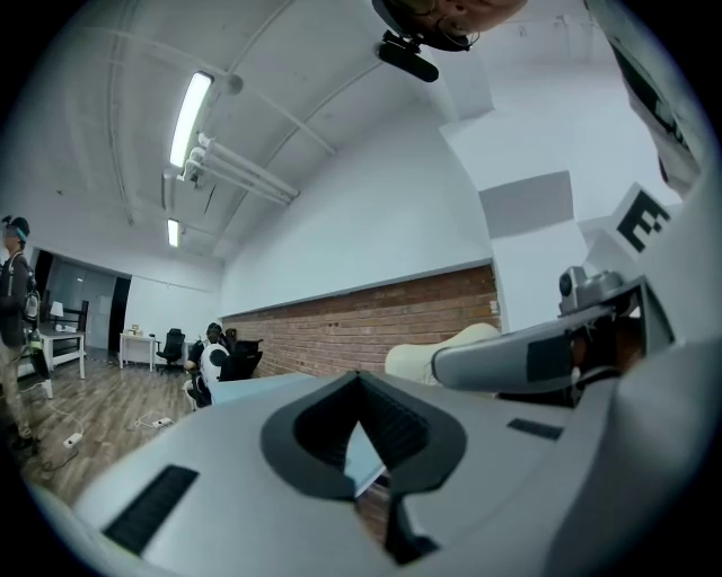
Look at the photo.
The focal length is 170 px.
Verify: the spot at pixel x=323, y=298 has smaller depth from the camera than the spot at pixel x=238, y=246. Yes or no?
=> yes
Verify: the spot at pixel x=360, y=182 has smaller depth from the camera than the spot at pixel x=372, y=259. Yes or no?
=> no
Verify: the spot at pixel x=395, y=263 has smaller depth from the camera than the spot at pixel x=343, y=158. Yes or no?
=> yes
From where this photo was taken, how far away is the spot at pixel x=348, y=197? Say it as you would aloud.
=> four feet
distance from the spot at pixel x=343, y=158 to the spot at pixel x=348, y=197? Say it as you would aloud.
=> two feet
